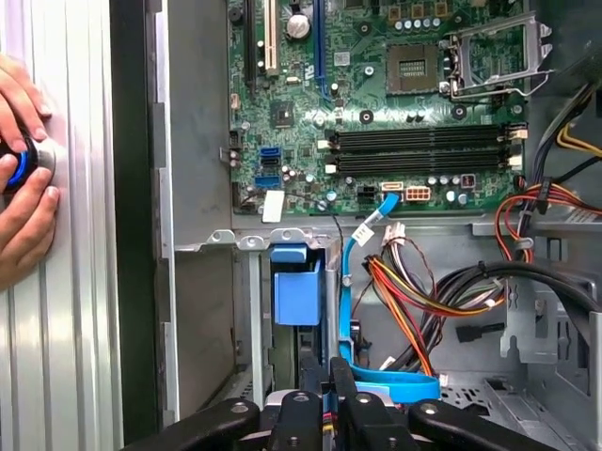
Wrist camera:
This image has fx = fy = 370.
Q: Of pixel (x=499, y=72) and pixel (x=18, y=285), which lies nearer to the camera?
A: When pixel (x=499, y=72) and pixel (x=18, y=285) are compared by distance to the camera, the closer is pixel (x=499, y=72).
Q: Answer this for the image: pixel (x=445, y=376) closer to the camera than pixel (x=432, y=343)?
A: no
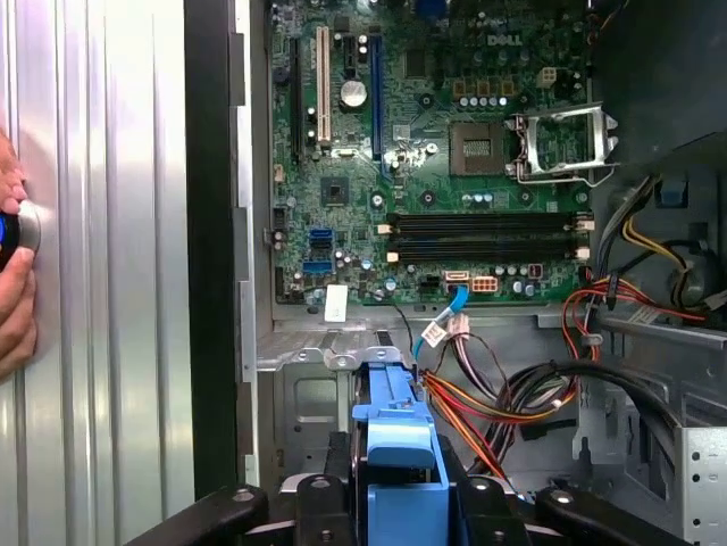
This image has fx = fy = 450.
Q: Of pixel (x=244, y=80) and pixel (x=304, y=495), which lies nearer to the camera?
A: When pixel (x=244, y=80) and pixel (x=304, y=495) are compared by distance to the camera, the closer is pixel (x=304, y=495).
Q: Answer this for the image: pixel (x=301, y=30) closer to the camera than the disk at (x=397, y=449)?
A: no
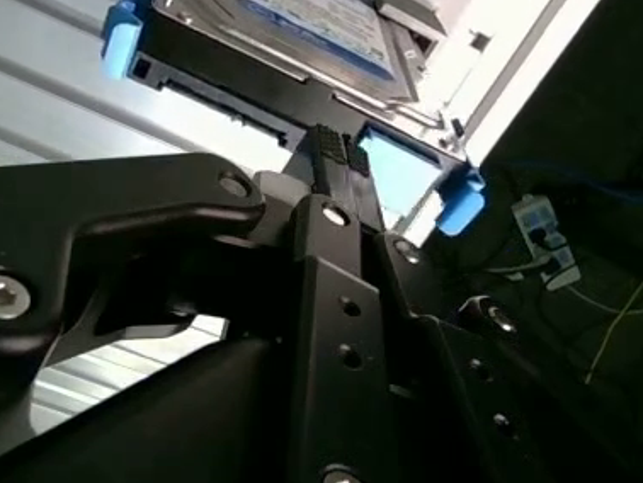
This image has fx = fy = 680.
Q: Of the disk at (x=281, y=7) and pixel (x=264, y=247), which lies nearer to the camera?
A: When the disk at (x=281, y=7) and pixel (x=264, y=247) are compared by distance to the camera, the closer is pixel (x=264, y=247).
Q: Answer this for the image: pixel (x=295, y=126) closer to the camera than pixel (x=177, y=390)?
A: no
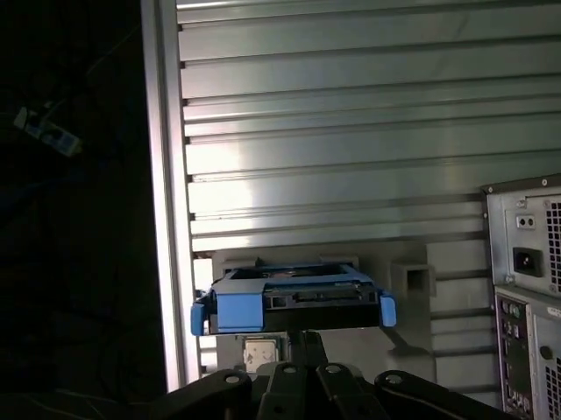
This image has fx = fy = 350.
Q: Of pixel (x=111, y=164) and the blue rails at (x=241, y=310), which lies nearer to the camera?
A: When pixel (x=111, y=164) and the blue rails at (x=241, y=310) are compared by distance to the camera, the closer is the blue rails at (x=241, y=310).
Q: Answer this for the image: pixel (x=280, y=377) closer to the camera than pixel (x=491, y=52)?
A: yes
